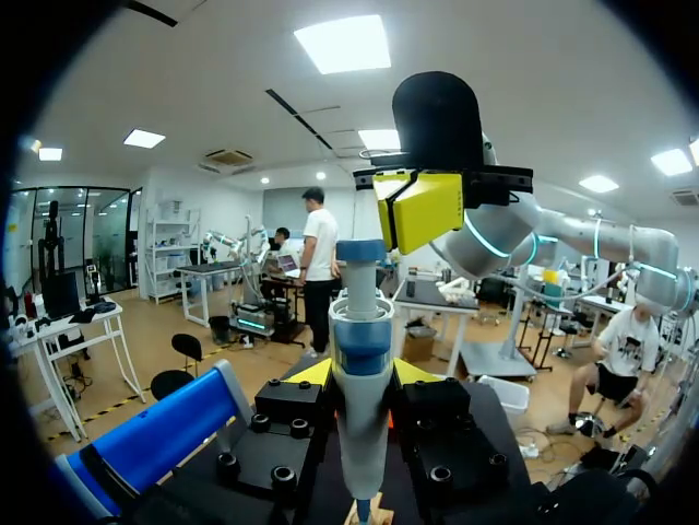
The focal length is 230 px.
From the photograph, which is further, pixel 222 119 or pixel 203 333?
pixel 203 333

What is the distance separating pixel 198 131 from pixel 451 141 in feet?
11.204

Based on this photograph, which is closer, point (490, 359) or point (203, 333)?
point (490, 359)

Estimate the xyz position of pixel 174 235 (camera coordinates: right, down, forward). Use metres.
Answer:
(-3.649, -0.735, 3.426)

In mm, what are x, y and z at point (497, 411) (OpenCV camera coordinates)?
(396, 401, 496)

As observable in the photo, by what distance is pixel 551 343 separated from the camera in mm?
2544

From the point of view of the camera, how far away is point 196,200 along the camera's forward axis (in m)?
3.877

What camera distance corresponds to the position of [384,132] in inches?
99.86

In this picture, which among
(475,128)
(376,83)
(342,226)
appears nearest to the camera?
(475,128)

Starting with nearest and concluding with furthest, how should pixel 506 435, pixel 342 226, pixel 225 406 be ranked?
pixel 225 406 < pixel 506 435 < pixel 342 226

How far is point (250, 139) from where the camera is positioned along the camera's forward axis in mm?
2668

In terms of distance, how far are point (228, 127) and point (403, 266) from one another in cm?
442.3

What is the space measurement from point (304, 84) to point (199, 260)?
401.5 cm

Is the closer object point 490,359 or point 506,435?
point 506,435

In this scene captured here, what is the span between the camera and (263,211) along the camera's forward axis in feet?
19.421

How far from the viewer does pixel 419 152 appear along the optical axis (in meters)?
0.149

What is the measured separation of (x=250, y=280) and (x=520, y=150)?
396.7cm

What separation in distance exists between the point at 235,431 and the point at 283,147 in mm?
3688

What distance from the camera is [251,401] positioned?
4.630 ft

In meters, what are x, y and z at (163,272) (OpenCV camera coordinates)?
(-3.477, -0.006, 2.999)

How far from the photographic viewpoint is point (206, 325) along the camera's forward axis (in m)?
2.524

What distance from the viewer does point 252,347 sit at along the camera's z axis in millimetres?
2260

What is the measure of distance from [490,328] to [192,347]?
3832 millimetres
